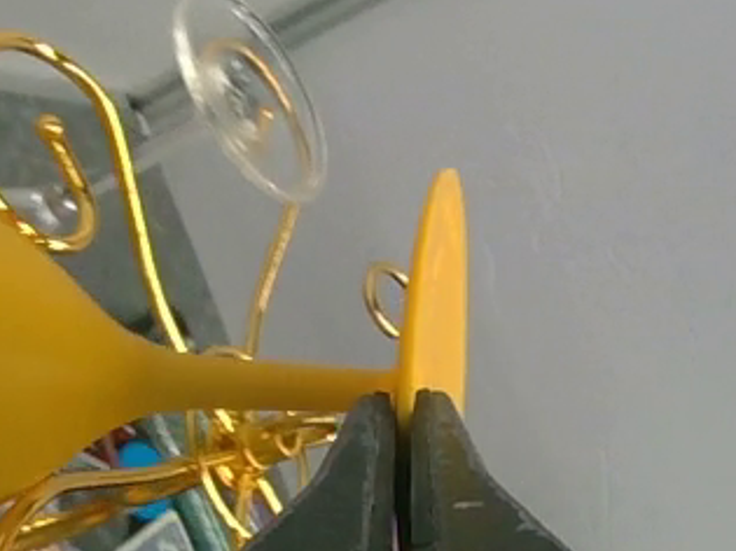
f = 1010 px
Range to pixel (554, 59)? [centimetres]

Around 85 centimetres

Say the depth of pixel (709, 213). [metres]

Around 0.81 metres

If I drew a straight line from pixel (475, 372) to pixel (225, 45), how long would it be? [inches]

Around 24 inches

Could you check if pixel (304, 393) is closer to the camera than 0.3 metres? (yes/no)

Yes

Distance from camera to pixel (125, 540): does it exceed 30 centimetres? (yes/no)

Yes

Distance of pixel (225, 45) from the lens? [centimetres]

Around 30 centimetres

